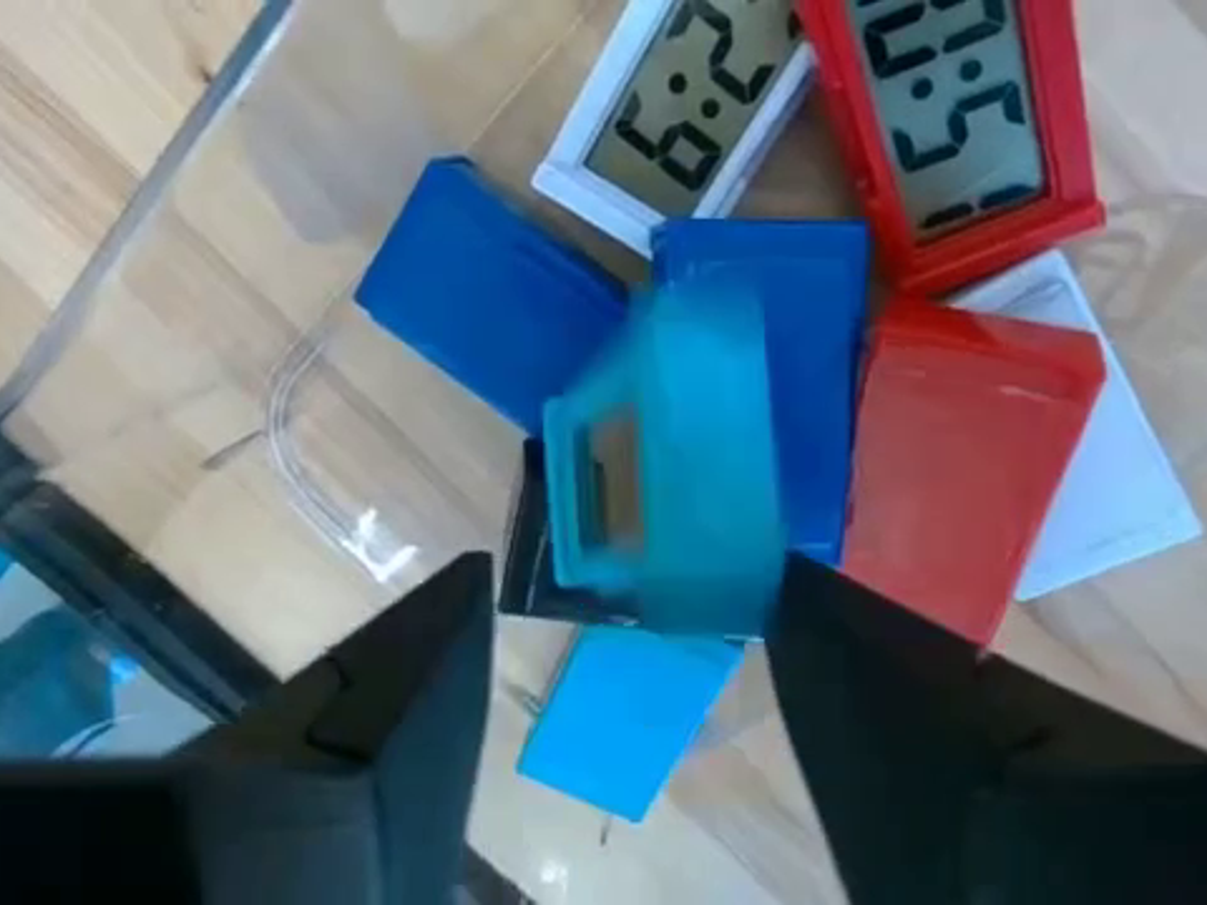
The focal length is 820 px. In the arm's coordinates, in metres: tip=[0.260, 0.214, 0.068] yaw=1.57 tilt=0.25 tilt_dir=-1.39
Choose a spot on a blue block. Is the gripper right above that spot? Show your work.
Blue block: pixel (476, 285)
Where the gripper would land: (639, 586)
Offset right in the image ~ -0.043 m
Offset up in the image ~ 0.026 m
Image right, in the arm's axes = (cos(yaw), sin(yaw)) = (cos(1.57), sin(1.57)) = (0.001, 1.000)
Image up, in the arm's axes = (-sin(yaw), cos(yaw)) = (-1.000, 0.001)
Move = offset right * image right + offset up * image up = -0.043 * (0.001, 1.000) + 0.026 * (-1.000, 0.001) = (-0.026, -0.043) m
Target = tip + move = (0.260, 0.214) + (-0.026, -0.043) = (0.234, 0.171) m
Distance to move = sqrt((-0.026)**2 + (-0.043)**2) = 0.050 m
Lined up (within 0.02 m)? 0.050 >= 0.02, so no
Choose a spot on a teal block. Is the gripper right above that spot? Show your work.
Teal block: pixel (677, 466)
Where the gripper would land: (639, 586)
Offset right in the image ~ 0.004 m
Offset up in the image ~ 0.017 m
Image right, in the arm's axes = (cos(yaw), sin(yaw)) = (cos(1.57), sin(1.57)) = (0.001, 1.000)
Image up, in the arm's axes = (-sin(yaw), cos(yaw)) = (-1.000, 0.001)
Move = offset right * image right + offset up * image up = 0.004 * (0.001, 1.000) + 0.017 * (-1.000, 0.001) = (-0.017, 0.004) m
Target = tip + move = (0.260, 0.214) + (-0.017, 0.004) = (0.243, 0.218) m
Distance to move = sqrt((-0.017)**2 + 0.004**2) = 0.017 m
Lined up (within 0.02 m)? 0.017 < 0.02, so yes
